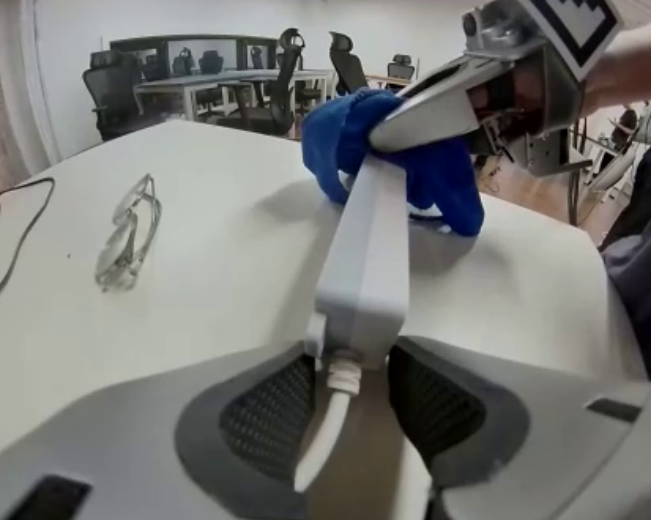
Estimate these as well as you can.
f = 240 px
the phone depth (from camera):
not in frame
cloth position in the image:
407,158
